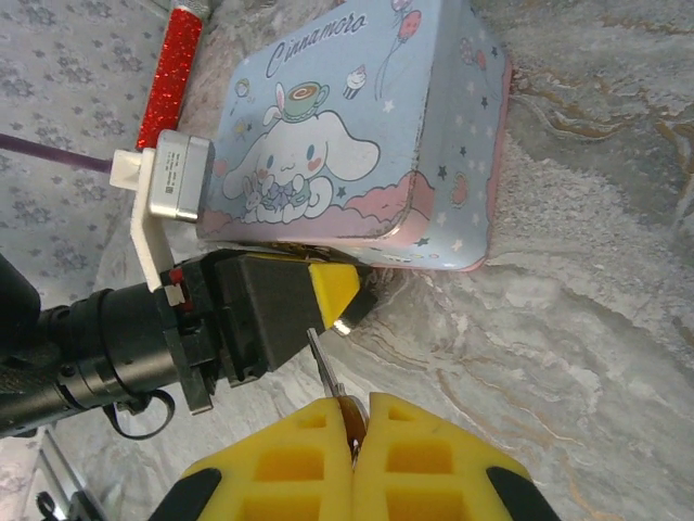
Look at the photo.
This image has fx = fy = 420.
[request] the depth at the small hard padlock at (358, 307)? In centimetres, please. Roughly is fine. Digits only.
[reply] 25
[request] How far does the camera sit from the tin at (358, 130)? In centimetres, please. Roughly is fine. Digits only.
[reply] 19
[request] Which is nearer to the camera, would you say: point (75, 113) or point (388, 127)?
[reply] point (388, 127)
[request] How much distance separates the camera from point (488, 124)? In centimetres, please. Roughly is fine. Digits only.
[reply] 20
